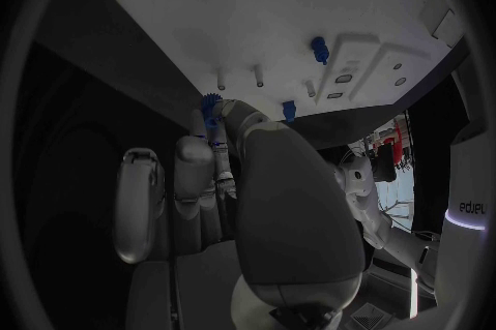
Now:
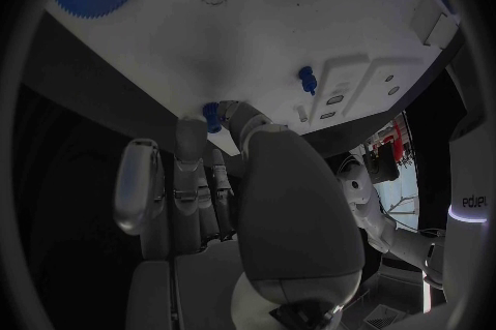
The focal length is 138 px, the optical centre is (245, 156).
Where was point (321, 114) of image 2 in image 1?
[329, 93]
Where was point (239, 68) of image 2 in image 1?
[254, 27]
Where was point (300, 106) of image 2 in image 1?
[309, 80]
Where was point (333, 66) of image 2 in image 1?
[346, 41]
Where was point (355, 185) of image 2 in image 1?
[358, 176]
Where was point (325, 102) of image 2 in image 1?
[334, 80]
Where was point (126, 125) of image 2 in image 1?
[130, 84]
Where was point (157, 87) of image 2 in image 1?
[168, 38]
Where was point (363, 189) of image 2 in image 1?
[366, 181]
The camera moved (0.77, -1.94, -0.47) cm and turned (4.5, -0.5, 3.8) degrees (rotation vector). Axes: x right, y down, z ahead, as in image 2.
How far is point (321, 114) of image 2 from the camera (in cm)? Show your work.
Match in image 1: (329, 93)
Lens distortion: too large to triangulate
Depth by eye ~ 18.5 cm
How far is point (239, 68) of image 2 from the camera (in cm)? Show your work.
Match in image 1: (254, 27)
Lens distortion: too large to triangulate
Depth by eye ~ 10.7 cm
